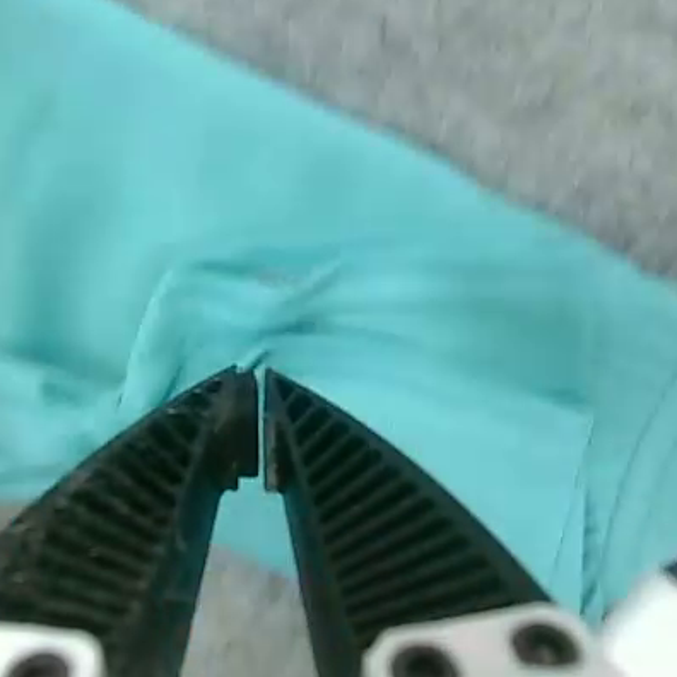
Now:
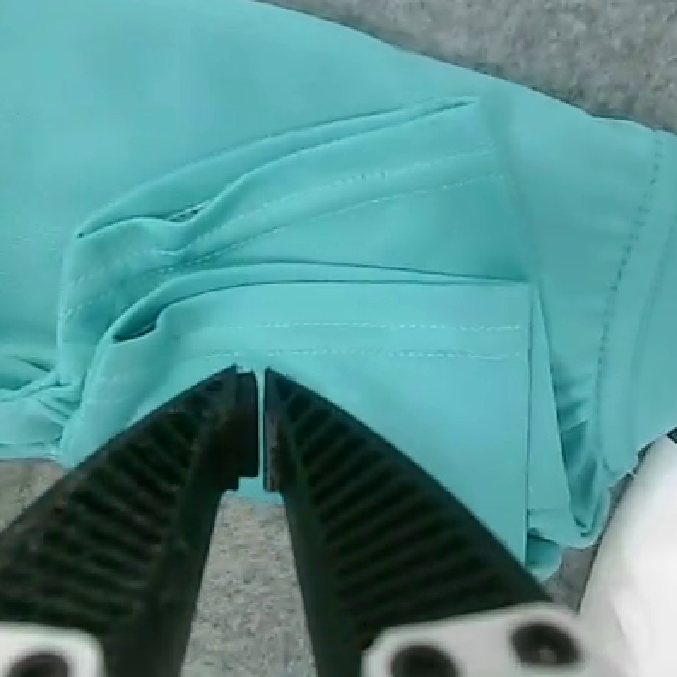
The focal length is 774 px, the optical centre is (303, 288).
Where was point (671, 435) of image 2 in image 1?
[670, 566]
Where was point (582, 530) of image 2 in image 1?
hidden
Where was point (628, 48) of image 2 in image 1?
[673, 214]
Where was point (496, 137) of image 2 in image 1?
[558, 279]
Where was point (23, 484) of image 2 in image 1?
hidden
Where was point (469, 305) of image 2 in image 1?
[509, 427]
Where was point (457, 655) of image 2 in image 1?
on the gripper
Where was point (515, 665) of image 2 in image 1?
on the gripper
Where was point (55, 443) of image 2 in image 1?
hidden
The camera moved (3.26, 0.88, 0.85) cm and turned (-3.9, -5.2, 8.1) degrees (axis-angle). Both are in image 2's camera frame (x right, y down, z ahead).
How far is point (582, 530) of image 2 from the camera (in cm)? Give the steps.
Same point in image 1: hidden, so can't triangulate
Depth ≈ 19.5 cm
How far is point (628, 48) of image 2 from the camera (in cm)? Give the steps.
Same point in image 1: (673, 214)
Lens distortion: small
With the camera's turn undone = (673, 214) rotated by (3.9, 5.2, -8.1) degrees = (749, 96)
Disparity in x = 749 - 628 = 121 px
Pixels from centre = 749 - 303 = 446 px
Depth = (focal length · move right - pixels from centre · move ahead) / disparity = (774 · 3.26 - 446 · 0.85) / 121 = (2523.24 - 379.1) / 121 = 2144.14 / 121 = 17.7 cm
